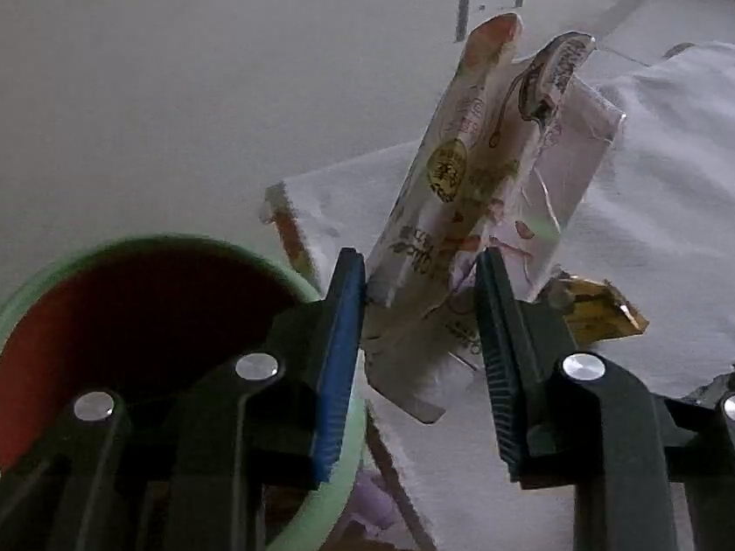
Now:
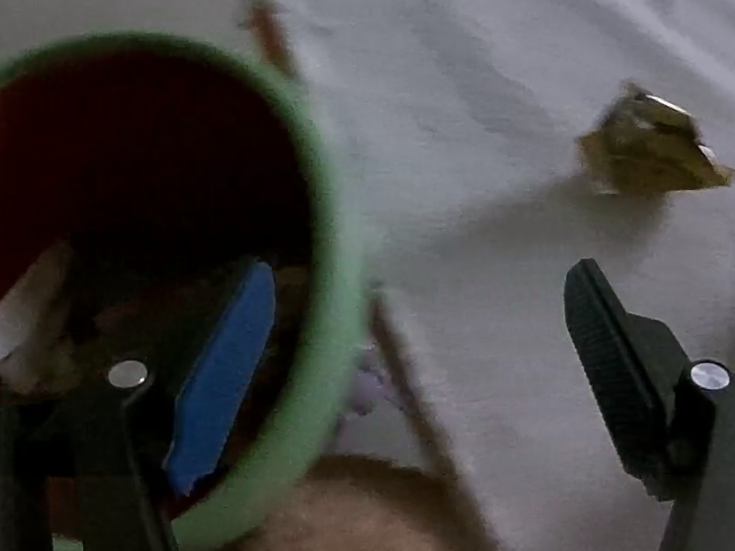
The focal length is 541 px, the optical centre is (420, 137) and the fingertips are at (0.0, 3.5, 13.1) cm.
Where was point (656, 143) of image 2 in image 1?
[579, 308]
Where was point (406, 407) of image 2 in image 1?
[397, 504]
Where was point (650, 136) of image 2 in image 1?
[575, 304]
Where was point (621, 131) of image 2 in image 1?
[554, 299]
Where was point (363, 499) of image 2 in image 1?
out of view
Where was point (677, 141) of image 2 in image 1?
[597, 305]
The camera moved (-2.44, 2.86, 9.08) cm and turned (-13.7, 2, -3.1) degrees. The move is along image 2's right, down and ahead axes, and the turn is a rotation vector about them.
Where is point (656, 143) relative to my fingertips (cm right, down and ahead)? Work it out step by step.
In image 1: (579, 308)
Lens distortion: noticeable, but triangulation still works here
Corrected for the turn = (579, 308) rotated by (13.7, -2, 3.1) degrees = (546, 180)
Shift in x = 546 - 656 = -110 px
Pixels from centre = 546 - 420 = 126 px
Depth = (focal length * move right - pixels from centre * move ahead) / shift = (541 * (-2.44) - 126 * 9.08) / (-110) = (-1320.04 - 1144.08) / (-110) = -2464.12 / (-110) = 22.4 cm
Right of the camera ~ 10.5 cm
Down from the camera ~ 0.3 cm
Offset = (right, down, depth) - fingertips = (10.5, 0.3, 22.4) - (0.0, 3.5, 13.1) = (10.5, -3.2, 9.3) cm
Between the fingers? no
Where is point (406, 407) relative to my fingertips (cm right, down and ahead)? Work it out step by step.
In image 1: (397, 504)
Lens distortion: too large to triangulate
Depth ~ 17.9 cm
Right of the camera ~ -0.5 cm
Down from the camera ~ 9.8 cm
Offset = (right, down, depth) - fingertips = (-0.5, 9.8, 17.9) - (0.0, 3.5, 13.1) = (-0.5, 6.3, 4.8) cm
Between the fingers? no
